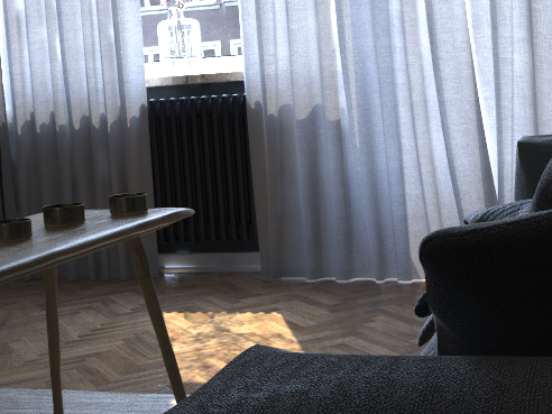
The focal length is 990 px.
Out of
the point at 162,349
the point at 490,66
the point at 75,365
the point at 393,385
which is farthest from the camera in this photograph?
the point at 490,66

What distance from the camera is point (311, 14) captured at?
3.80 metres

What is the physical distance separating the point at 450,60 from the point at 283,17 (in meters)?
0.69

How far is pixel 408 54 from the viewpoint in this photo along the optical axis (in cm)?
361

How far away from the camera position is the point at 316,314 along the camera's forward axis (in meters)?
3.32

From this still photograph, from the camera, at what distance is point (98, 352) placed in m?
3.04

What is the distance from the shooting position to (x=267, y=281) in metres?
3.96

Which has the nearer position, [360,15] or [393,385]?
[393,385]

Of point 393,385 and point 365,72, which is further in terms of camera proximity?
point 365,72

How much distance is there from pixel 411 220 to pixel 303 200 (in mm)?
428

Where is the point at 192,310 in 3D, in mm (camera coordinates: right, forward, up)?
(-292, 3534, -361)

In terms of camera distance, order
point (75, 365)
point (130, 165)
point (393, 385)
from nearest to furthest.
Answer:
point (393, 385) → point (75, 365) → point (130, 165)

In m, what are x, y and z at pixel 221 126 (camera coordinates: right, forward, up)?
(-0.22, 4.05, 0.33)

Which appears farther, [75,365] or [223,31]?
[223,31]

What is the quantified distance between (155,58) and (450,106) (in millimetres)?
1497

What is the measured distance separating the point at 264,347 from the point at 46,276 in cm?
131

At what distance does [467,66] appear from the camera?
3.60 m

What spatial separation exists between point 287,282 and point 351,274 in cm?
26

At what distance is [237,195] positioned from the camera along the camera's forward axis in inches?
160

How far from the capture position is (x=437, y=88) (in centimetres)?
360

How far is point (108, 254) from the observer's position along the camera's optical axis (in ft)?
13.8

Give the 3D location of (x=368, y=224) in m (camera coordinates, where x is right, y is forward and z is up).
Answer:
(0.35, 3.76, -0.07)

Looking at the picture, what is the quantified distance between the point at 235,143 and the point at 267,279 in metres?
0.56
